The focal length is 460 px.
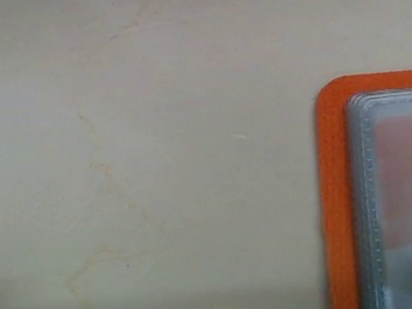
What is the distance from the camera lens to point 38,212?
11.0cm

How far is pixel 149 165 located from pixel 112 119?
0.01 meters

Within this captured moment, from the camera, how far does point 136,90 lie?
4.18 inches

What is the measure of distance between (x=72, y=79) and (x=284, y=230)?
61mm

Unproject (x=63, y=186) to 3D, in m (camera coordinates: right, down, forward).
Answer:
(-0.034, 0.007, 0.109)

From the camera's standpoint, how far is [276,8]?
0.339 ft

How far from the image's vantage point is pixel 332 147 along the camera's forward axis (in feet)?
0.35

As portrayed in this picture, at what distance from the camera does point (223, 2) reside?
104 mm

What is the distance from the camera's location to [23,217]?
11.0cm

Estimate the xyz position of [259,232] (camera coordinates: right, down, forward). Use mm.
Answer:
(12, 18, 108)

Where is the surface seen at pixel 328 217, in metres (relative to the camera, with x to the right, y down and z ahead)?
(0.028, 0.014, 0.107)

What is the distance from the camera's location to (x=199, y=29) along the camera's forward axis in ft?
0.34

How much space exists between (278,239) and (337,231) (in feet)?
0.04

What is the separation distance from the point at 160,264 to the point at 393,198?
0.06m

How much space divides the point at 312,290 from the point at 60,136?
6.9 centimetres

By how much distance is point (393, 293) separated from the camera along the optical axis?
0.10 meters

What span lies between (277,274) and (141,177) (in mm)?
39

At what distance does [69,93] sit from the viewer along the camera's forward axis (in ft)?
0.35
